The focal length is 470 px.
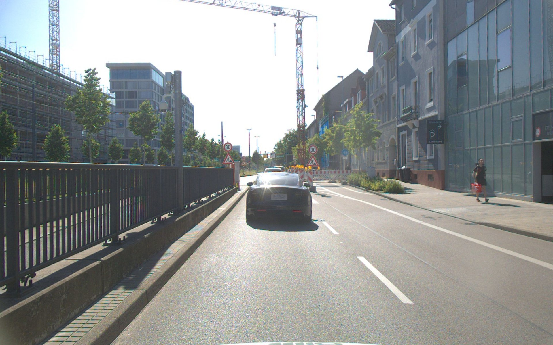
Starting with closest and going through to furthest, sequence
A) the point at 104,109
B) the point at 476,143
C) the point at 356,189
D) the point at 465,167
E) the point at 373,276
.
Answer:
the point at 373,276 < the point at 104,109 < the point at 476,143 < the point at 465,167 < the point at 356,189

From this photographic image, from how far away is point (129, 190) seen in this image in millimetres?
6602

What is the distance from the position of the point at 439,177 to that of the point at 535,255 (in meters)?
22.8

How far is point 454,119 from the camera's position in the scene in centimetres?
2905

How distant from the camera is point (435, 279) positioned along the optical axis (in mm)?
6699

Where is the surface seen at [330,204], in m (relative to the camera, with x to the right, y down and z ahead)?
(2.21, 1.50, 20.71)

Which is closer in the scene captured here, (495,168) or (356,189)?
(495,168)

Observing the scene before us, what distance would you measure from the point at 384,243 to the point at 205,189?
6.39 metres

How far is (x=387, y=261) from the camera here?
318 inches

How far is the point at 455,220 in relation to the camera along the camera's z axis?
51.3ft

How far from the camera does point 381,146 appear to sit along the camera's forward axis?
4771 cm

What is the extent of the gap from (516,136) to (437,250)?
1496cm

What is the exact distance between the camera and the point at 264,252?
872 cm

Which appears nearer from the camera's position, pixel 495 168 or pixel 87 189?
pixel 87 189

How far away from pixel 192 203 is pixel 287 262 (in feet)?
19.5

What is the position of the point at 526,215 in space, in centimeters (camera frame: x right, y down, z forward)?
(816, 146, 1542)

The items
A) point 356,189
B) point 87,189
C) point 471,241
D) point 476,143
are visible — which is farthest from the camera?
point 356,189

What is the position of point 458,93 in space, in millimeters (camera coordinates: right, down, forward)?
(10845, -4477, 28496)

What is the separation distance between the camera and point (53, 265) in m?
4.23

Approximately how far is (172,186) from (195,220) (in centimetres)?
178

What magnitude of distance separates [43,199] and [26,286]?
73 cm

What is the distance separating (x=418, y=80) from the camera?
35.3m
